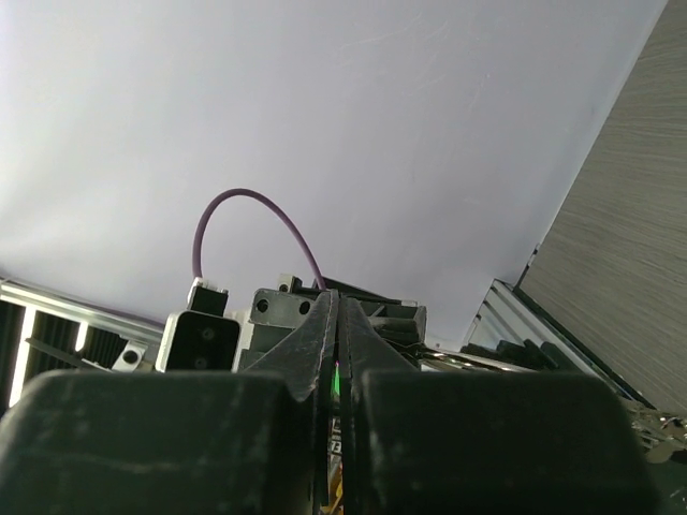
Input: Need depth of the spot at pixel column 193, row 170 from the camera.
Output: ~0.686 m
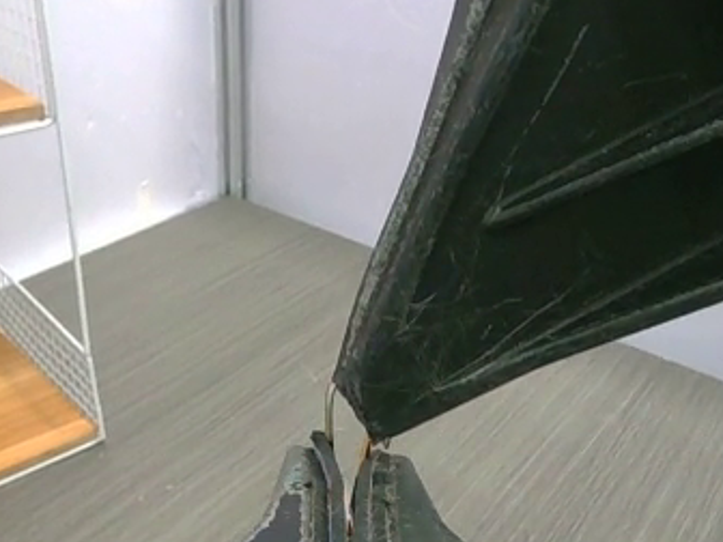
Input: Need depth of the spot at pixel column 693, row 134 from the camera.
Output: ~0.116 m
